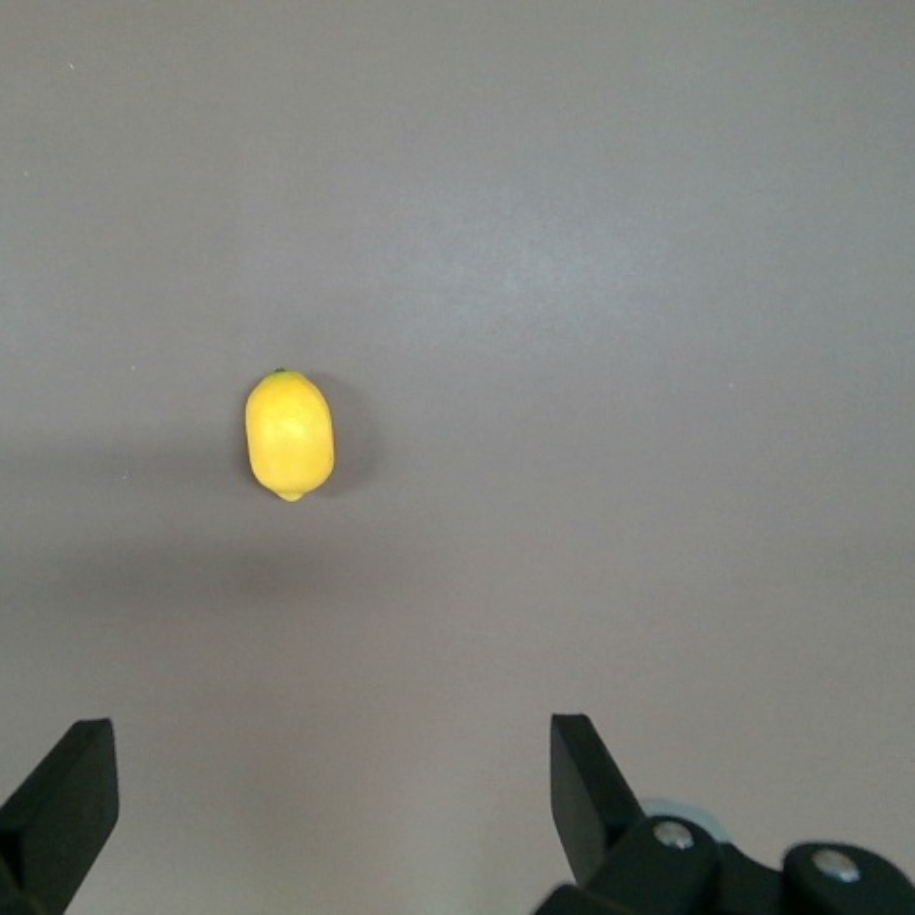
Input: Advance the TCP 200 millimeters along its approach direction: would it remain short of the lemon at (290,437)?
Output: Yes.
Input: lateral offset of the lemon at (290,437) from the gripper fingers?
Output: Left 0.048 meters.
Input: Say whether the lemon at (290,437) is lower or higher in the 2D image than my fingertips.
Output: Higher.
